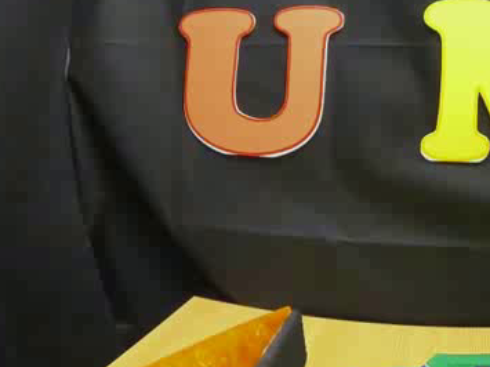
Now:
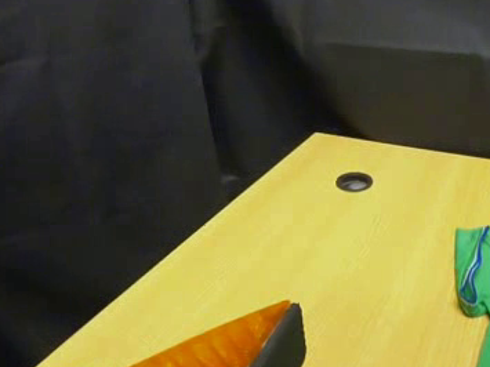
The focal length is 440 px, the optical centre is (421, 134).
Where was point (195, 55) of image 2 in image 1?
[84, 221]
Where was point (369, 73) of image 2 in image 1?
[230, 249]
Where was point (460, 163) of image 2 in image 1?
[314, 327]
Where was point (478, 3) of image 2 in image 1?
[321, 191]
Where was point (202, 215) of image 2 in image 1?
[101, 360]
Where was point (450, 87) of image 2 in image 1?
[300, 262]
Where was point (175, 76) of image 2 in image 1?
[69, 239]
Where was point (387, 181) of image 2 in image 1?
hidden
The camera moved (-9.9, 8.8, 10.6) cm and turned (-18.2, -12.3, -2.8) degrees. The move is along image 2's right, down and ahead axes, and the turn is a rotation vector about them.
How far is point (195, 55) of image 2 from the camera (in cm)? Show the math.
Same point in image 1: (84, 221)
Lens distortion: too large to triangulate
Depth ~ 71.1 cm
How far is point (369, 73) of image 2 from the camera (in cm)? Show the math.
Same point in image 1: (230, 249)
Lens distortion: too large to triangulate
Depth ~ 70.1 cm
